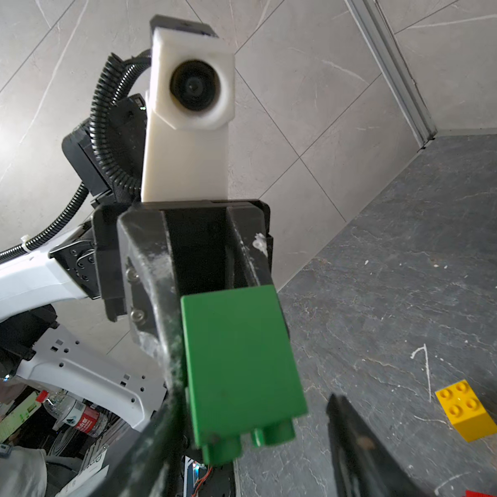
### If the end effector should aim straight at the bright green lego brick at <245, 387>, what in-plane move is needed?
A. 0.2 inches to the left, 0.9 inches up
B. 0.2 inches to the left, 0.9 inches down
A

### What depth would a depth sensor at the camera report for the bright green lego brick at <245, 387>?
A. 1.5 inches
B. 0.8 inches
C. 3.0 inches
D. 5.8 inches
C

